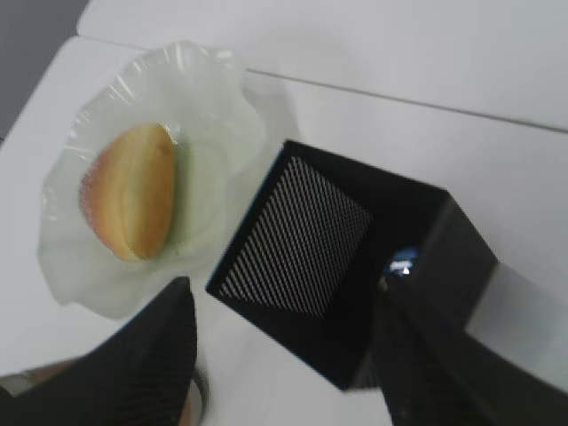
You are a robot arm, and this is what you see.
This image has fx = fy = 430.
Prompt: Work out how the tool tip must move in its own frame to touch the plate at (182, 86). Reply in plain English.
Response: About 7.7 centimetres to the left, 0.6 centimetres up and 27.2 centimetres forward.

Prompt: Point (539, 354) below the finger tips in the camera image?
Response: Yes.

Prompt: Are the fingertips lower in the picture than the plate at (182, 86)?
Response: Yes.

